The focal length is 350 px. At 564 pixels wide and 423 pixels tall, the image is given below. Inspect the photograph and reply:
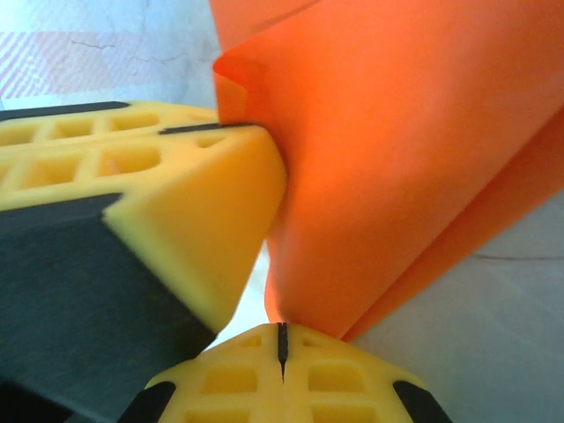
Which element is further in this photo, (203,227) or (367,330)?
(367,330)

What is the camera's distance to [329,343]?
7.7 cm

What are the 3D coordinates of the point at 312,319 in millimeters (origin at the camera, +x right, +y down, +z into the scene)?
(8, 26, 84)

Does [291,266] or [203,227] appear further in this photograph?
[291,266]

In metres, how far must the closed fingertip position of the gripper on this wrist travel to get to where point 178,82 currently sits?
0.08

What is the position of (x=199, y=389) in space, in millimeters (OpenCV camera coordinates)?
(-14, 31, 61)

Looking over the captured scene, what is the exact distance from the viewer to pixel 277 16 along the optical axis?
0.223 ft

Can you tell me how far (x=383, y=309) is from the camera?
71mm

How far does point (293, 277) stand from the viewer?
0.08 meters

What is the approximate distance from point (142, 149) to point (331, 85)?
0.04 m

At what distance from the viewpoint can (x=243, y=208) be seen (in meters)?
0.07

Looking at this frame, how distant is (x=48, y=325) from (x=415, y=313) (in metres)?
0.06

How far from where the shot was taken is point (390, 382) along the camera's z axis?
0.06 metres

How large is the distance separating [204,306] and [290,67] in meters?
0.05

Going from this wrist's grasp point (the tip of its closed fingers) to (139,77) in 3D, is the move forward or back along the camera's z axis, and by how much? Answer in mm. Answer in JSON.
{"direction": "forward", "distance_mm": 31}

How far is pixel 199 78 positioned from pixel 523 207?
0.08 m

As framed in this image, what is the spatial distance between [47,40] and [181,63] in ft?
0.50

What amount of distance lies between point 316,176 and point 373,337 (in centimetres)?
3.9

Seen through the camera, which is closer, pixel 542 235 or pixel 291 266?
pixel 542 235

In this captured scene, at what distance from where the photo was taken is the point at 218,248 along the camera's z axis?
0.202 feet

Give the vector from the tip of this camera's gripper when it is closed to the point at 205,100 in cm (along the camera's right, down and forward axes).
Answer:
(-2.2, -6.7, 0.5)

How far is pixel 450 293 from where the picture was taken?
0.199 ft

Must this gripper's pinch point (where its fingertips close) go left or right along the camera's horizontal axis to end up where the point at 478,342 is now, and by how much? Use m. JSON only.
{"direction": "right", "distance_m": 0.033}

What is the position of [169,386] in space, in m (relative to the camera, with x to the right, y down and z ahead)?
(-0.019, 0.031, 0.061)

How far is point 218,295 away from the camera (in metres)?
0.06
